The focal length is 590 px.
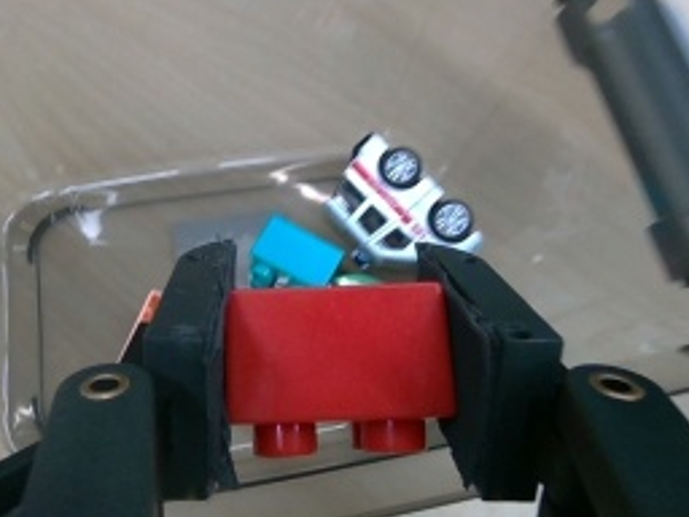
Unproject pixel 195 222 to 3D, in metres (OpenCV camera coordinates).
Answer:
(-0.067, -0.016, 0.256)

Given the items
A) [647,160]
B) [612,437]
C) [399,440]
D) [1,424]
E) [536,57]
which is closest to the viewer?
[612,437]

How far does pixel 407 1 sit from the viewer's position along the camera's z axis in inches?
12.86

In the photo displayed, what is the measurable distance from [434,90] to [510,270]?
10.1cm

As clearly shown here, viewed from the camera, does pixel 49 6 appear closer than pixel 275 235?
No

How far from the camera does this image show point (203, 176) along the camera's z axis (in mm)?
265

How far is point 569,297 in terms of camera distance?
27.7 centimetres

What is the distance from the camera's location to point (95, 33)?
11.17 inches

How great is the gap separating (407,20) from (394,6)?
11 millimetres

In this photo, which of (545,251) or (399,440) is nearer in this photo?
(399,440)

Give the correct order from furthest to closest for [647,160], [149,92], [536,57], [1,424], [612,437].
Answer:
[536,57] > [149,92] > [1,424] > [647,160] > [612,437]

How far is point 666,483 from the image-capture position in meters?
0.059

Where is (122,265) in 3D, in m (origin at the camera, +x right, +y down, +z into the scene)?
(-0.096, 0.003, 0.244)

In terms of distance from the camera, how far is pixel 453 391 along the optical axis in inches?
3.43

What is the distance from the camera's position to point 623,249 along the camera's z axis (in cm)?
29.3

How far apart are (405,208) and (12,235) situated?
16.8 centimetres

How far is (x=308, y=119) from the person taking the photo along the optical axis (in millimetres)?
287

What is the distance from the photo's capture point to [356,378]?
0.086 m

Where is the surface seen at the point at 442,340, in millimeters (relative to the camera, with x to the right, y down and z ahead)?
(14, 12, 89)

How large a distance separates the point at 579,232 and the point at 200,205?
0.179 m

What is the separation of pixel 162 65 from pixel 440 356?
24.8 cm

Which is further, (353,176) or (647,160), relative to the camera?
(353,176)

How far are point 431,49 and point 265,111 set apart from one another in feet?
0.324
